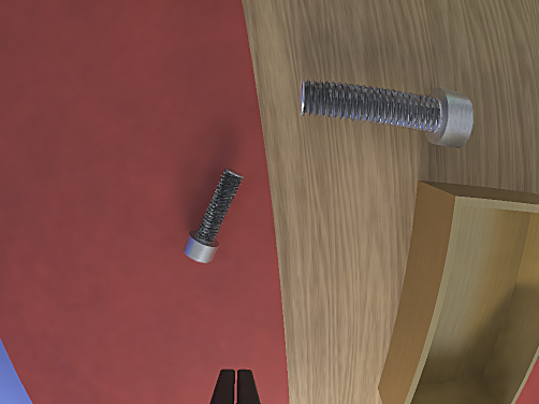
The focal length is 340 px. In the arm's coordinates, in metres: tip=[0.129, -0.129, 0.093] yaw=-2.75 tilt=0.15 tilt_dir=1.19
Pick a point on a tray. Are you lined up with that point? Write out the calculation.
Tray: pixel (478, 304)
Going straight down, the gripper lands at: (256, 263)
Offset right in the picture ~ 0.158 m
Offset up in the picture ~ -0.021 m
Picture right, in the arm's axes = (cos(yaw), sin(yaw)) = (cos(-2.75), sin(-2.75)) = (-0.924, -0.382)
Picture up, in the arm's axes = (-sin(yaw), cos(yaw)) = (0.382, -0.924)
Move = offset right * picture right + offset up * picture up = 0.158 * (-0.924, -0.382) + (-0.021) * (0.382, -0.924) = (-0.154, -0.041) m
New position = tip + move = (0.129, -0.129) + (-0.154, -0.041) = (-0.025, -0.170) m
Length of the move = sqrt((-0.154)**2 + (-0.041)**2) = 0.159 m
Lined up (within 0.02 m)? 0.159 >= 0.02, so no
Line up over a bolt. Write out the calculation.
Bolt: pixel (215, 214)
Going straight down, the gripper lands at: (256, 263)
Offset right in the picture ~ -0.023 m
Offset up in the picture ~ 0.033 m
Picture right, in the arm's axes = (cos(yaw), sin(yaw)) = (cos(-2.75), sin(-2.75)) = (-0.924, -0.382)
Picture up, in the arm's axes = (-sin(yaw), cos(yaw)) = (0.382, -0.924)
Move = offset right * picture right + offset up * picture up = -0.023 * (-0.924, -0.382) + 0.033 * (0.382, -0.924) = (0.034, -0.022) m
New position = tip + move = (0.129, -0.129) + (0.034, -0.022) = (0.163, -0.151) m
Length of the move = sqrt(0.034**2 + (-0.022)**2) = 0.040 m
Already lined up (within 0.02 m)? 0.040 >= 0.02, so no
